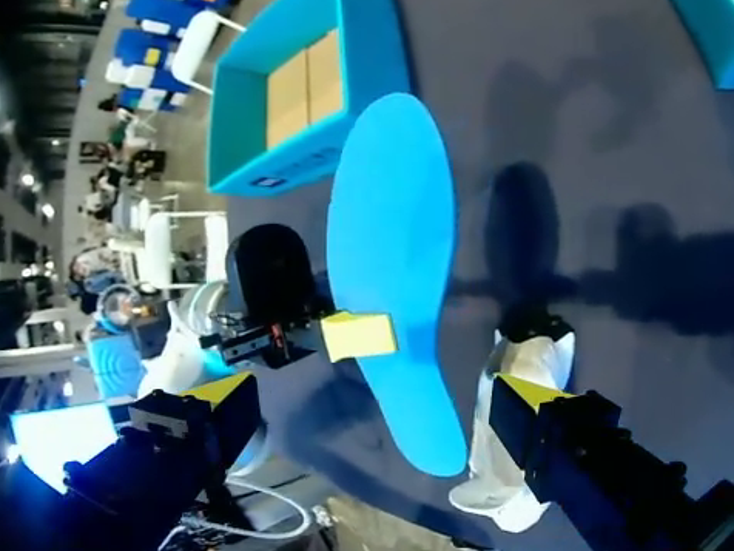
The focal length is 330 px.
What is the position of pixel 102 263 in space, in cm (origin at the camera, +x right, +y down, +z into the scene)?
(-270.6, -8.7, 250.8)

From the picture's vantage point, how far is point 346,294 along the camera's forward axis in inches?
7.74

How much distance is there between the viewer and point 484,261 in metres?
0.368

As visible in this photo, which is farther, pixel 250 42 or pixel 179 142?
pixel 179 142

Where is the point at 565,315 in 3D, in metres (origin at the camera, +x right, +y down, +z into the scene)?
(0.217, 0.047, 0.309)

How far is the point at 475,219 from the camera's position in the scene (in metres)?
0.370

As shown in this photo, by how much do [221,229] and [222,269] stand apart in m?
0.217

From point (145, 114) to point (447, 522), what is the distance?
19.749 feet

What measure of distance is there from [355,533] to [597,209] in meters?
2.511

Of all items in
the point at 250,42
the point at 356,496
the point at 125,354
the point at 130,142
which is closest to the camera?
the point at 250,42

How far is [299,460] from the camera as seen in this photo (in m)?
0.688

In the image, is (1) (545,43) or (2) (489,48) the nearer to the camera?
(1) (545,43)

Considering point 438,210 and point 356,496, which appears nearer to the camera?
point 438,210

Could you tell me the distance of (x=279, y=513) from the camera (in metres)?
1.239

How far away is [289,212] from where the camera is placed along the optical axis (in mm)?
604

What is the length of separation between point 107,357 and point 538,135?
10.526ft

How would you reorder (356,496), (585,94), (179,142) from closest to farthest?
(585,94)
(356,496)
(179,142)

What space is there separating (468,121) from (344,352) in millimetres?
324

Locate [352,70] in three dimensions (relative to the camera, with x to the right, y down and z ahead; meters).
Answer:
(-0.018, -0.225, 0.306)

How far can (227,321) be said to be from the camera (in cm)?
26.8

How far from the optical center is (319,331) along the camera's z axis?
0.619 feet

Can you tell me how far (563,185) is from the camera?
11.64 inches

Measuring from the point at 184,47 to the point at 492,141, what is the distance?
1765mm
